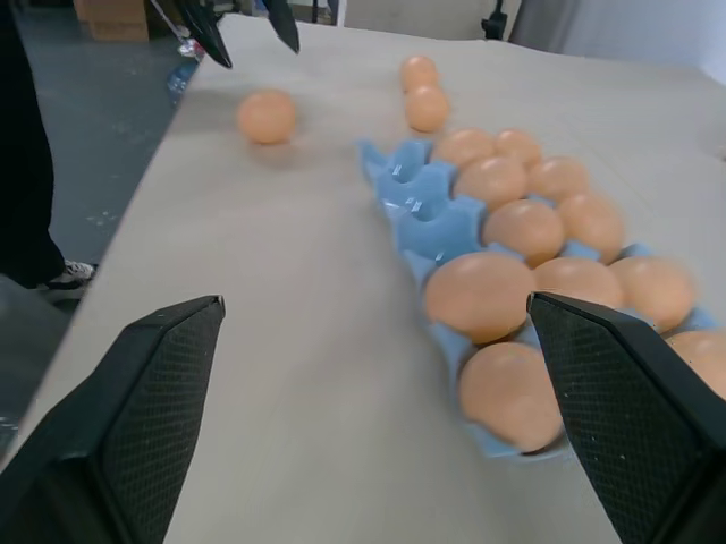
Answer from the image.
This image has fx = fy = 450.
Operator: Not the pixel distance, the real one: how far is the point at (602,354) from the point at (430,229) (metres)?
Robot: 0.195
Operator: Check whether the point at (555,241) lies at a greater depth than the point at (602,354). Write 1 for yes and 0 for no.
Robot: 1
Operator: Which has the larger depth value, the point at (592,247) or the point at (514,476)?
Robot: point at (592,247)
Operator: Which of the point at (344,417) and the point at (430,229) is at the greater distance from the camera?
Robot: point at (430,229)
Operator: What distance separates the point at (592,247) from the point at (530,224) (metres)?
Robot: 0.044
Operator: How far off is the point at (530,224) from whoever took this picture (metres)?
Robot: 0.241
